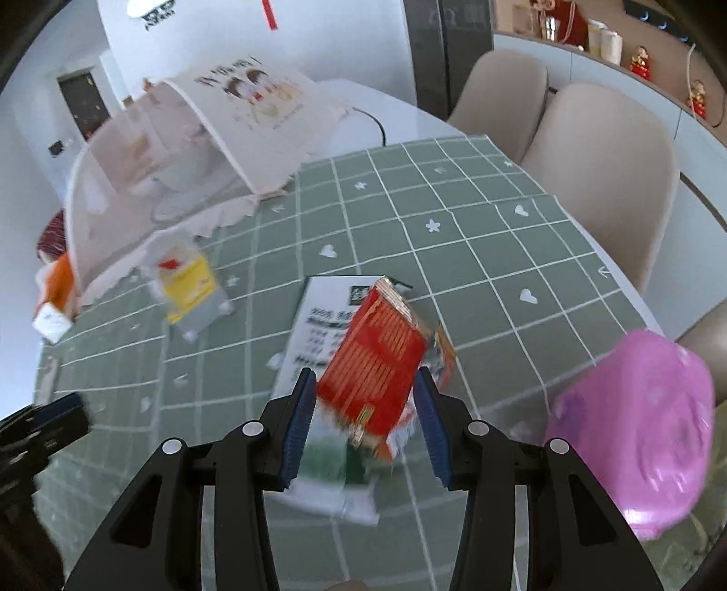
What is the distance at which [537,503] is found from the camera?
5.1 cm

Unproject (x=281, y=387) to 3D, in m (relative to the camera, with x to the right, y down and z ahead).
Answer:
(-0.057, 0.056, 0.180)

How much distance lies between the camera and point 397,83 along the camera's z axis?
148.0 cm

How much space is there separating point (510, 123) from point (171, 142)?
93.9 cm

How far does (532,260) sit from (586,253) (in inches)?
2.75

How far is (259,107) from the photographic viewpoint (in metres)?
0.34

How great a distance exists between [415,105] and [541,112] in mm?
1415

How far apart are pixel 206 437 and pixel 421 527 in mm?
163

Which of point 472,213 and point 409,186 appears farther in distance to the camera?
point 409,186

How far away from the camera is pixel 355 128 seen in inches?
16.66

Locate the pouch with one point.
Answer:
[318, 318]

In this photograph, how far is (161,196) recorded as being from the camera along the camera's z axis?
440 mm

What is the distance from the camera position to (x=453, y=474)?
0.06 meters

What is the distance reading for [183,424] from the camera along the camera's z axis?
0.18 metres

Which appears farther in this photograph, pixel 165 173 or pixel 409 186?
pixel 165 173

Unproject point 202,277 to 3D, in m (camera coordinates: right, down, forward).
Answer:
(-0.145, -0.025, 0.221)

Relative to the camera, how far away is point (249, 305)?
0.23 meters

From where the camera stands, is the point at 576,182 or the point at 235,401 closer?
the point at 235,401
